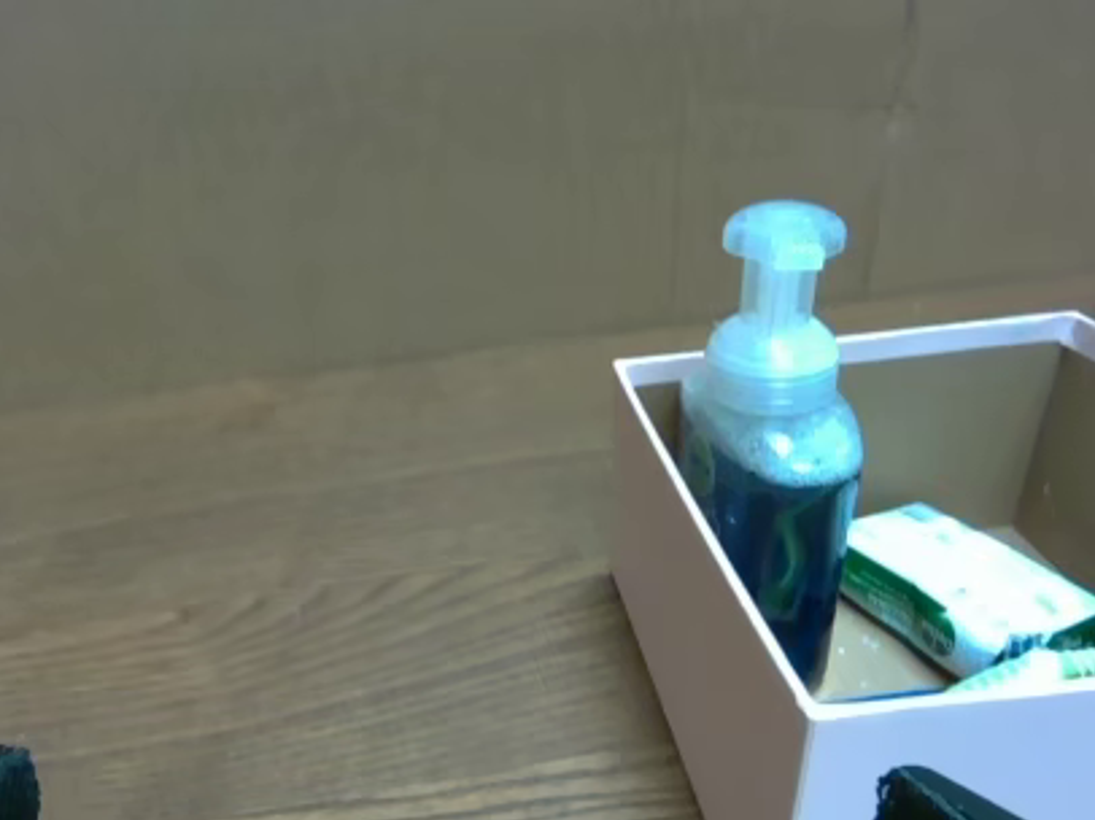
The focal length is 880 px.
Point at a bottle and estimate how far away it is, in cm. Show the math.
Location: (767, 419)
Edge pixels: (681, 445), (861, 445)
Size in pixels = 861 - 681 = 180 px
Physical size ≈ 5.8 cm
Distance = focal length · physical size / size in pixels = 880 · 5.8 / 180 = 28.4 cm
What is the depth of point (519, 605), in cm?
38.0
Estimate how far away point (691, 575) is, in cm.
25.8
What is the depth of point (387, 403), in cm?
56.1
